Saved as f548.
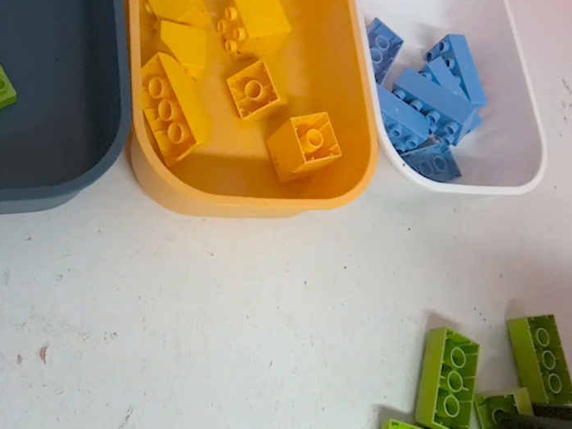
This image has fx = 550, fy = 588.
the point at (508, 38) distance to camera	47.6 cm
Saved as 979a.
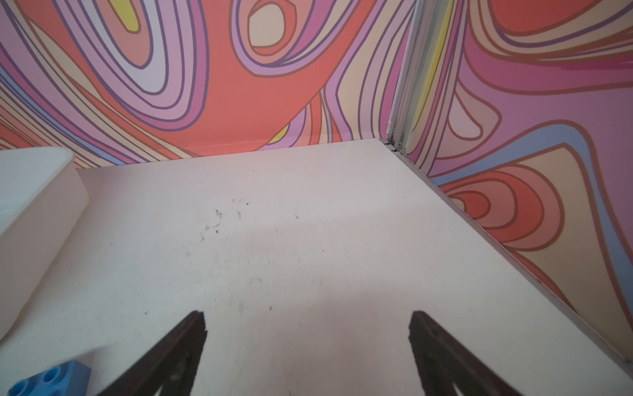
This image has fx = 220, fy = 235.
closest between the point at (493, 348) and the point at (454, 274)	the point at (493, 348)
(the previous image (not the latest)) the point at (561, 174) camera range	55.4 cm
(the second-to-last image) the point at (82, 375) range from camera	31.3 cm
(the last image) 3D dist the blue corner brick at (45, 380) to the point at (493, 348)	31.6 cm
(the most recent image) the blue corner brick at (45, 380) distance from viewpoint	14.2 cm
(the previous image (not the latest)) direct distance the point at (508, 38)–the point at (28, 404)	44.5 cm
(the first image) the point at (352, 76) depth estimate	38.7 cm
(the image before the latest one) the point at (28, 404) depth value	29.6 cm
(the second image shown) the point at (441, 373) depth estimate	7.8 cm
